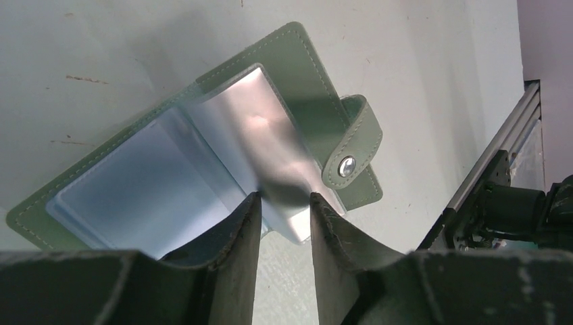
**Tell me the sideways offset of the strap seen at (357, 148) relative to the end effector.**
3.2cm to the right, more or less.

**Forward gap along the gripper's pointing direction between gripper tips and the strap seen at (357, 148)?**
Still 0.6cm.

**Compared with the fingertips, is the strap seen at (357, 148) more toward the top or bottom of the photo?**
The strap seen at (357, 148) is closer to the top edge than the fingertips.

